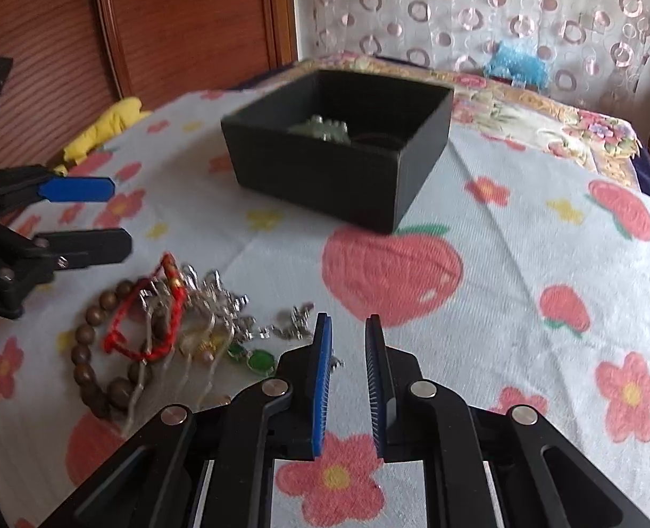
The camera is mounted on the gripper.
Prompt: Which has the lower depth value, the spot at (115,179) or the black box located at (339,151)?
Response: The black box located at (339,151).

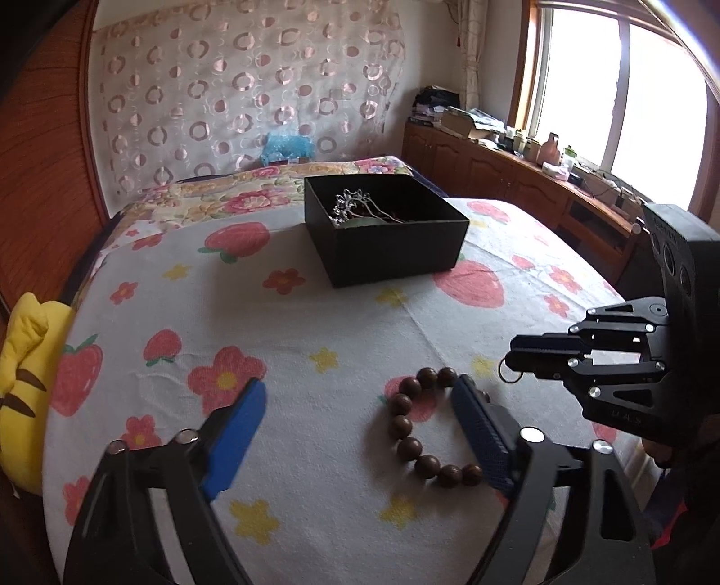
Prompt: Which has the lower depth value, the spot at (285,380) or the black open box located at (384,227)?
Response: The spot at (285,380).

